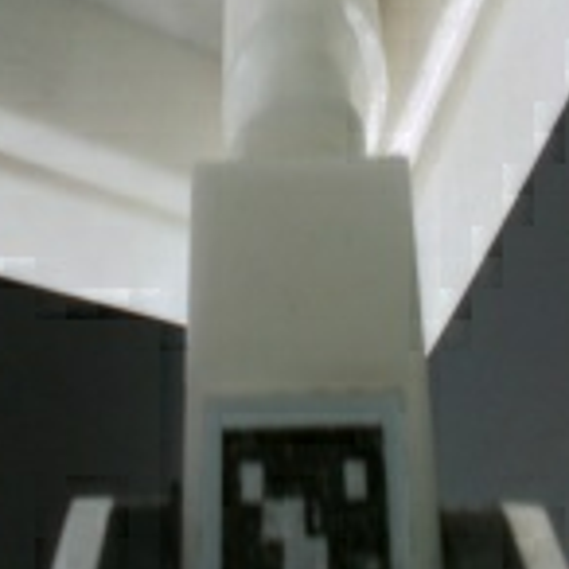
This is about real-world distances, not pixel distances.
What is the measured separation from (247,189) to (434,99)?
0.058 metres

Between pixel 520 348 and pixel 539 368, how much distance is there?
0.011 meters

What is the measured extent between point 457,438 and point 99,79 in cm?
16.2

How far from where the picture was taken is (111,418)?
0.222 meters

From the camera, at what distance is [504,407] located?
9.09 inches

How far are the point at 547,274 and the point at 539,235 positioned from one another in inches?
0.48

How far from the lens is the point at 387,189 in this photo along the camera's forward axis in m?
0.078

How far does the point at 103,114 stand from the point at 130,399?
0.100 metres

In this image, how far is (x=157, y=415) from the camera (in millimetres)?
222

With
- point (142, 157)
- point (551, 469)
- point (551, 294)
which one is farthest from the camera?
point (551, 469)

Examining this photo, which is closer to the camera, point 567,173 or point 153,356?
point 567,173

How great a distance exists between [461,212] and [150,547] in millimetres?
86

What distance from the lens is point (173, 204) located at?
0.131 metres

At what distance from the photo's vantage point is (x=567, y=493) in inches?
10.35

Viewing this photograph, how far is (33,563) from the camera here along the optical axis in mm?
271

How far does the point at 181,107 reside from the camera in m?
0.136

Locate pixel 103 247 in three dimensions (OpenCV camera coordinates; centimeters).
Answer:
(-4.1, -0.5, 13.6)

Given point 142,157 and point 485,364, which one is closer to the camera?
point 142,157

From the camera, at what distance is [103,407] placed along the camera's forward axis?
8.59 inches

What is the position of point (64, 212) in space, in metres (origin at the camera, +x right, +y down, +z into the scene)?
(-0.048, -0.009, 0.131)

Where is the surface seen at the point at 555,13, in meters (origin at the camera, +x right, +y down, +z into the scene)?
(0.049, -0.028, 0.113)

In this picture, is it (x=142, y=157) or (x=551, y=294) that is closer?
(x=142, y=157)

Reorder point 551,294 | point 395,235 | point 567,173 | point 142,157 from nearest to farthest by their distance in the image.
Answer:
1. point 395,235
2. point 142,157
3. point 567,173
4. point 551,294
